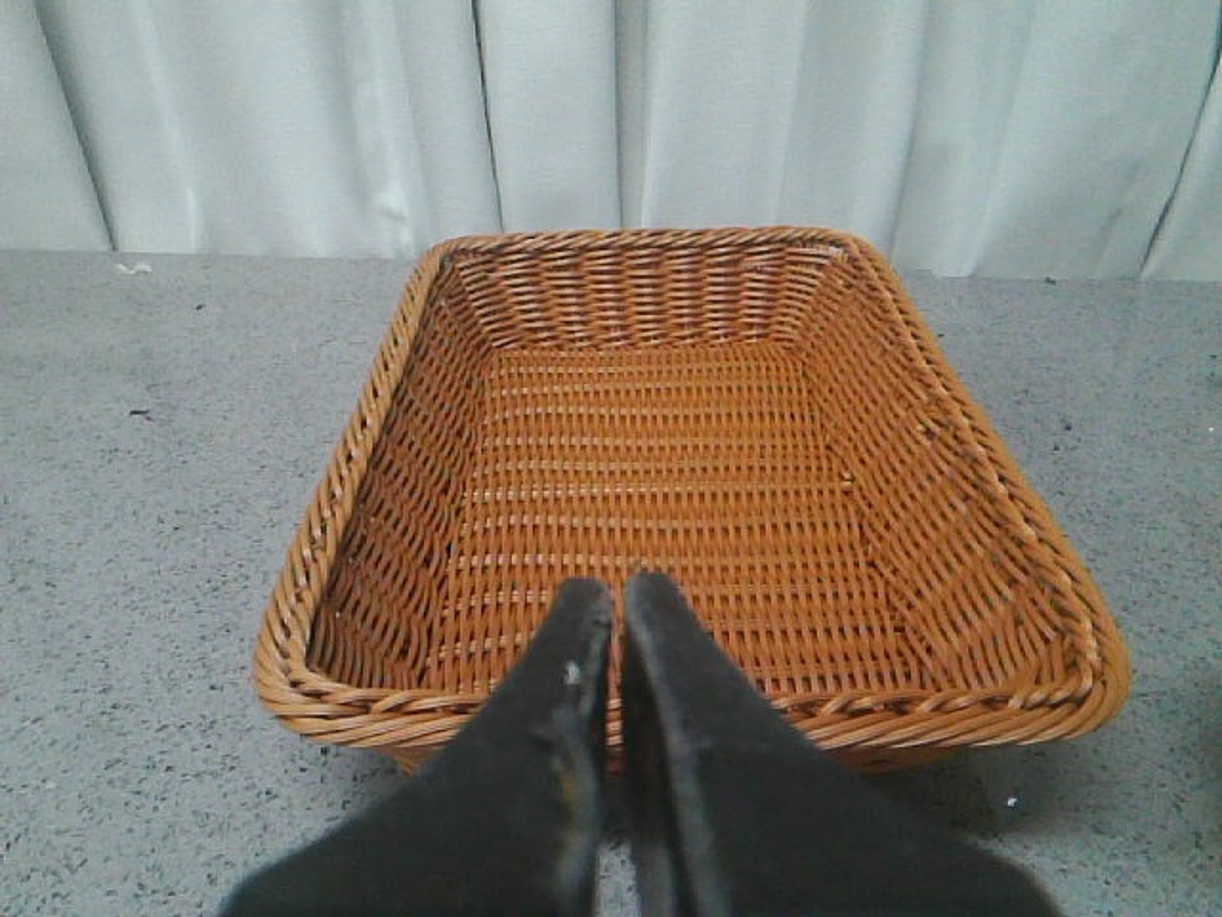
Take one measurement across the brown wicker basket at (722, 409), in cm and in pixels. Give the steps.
Real size ≈ 24.2 cm
Opposite edges: (316, 497), (1037, 497)
Size in the image = 1037 - 316 = 721 px
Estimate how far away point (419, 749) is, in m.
0.24
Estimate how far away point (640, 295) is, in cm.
52.5
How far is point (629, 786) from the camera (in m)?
0.10
